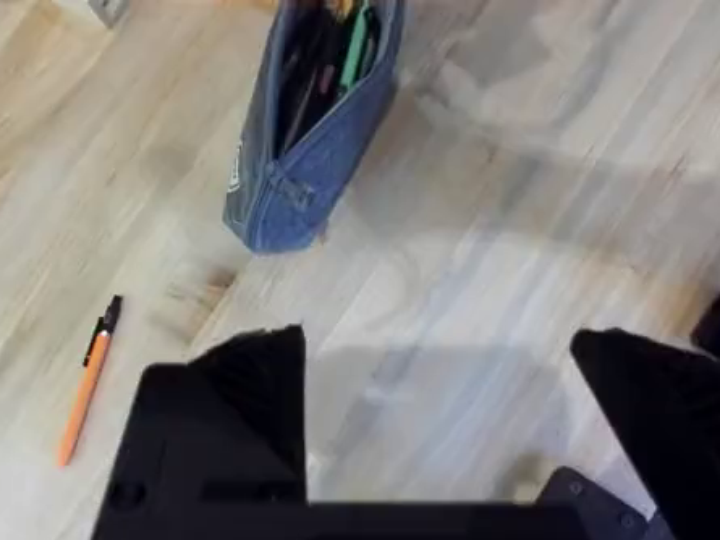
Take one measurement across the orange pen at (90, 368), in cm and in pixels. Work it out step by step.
Actual size: about 14.1 cm
Endpoints: (59, 462), (115, 297)
Size in pixels = sqrt((115 - 59)^2 + (462 - 297)^2) = 174 px
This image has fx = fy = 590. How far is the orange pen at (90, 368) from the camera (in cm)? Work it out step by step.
Depth = focal length * actual size / size in pixels = 590 * 14.1 / 174 = 47.8 cm
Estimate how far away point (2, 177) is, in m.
0.530
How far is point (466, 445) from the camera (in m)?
0.446
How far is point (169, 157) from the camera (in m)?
0.513
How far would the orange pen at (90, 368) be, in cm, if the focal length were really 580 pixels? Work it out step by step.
Depth = focal length * actual size / size in pixels = 580 * 14.1 / 174 = 47.0 cm
